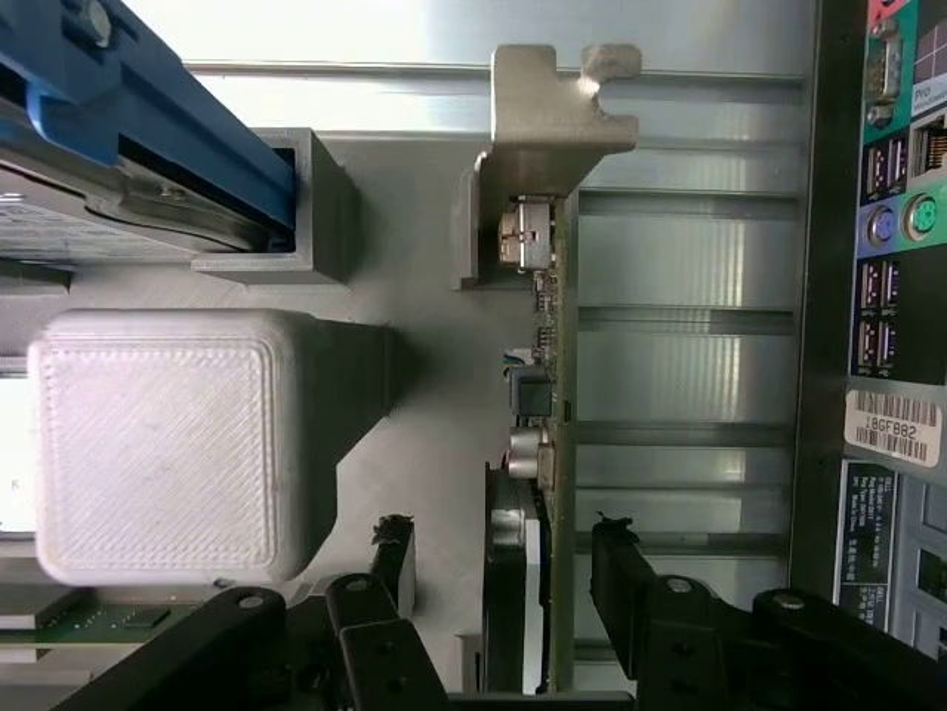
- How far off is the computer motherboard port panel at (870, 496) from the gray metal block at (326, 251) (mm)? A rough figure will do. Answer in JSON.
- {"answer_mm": 189}
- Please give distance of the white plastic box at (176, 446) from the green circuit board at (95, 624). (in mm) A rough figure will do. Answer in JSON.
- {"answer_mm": 174}
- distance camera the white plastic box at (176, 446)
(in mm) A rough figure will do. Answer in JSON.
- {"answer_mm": 56}
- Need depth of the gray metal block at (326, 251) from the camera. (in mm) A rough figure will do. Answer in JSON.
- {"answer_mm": 167}
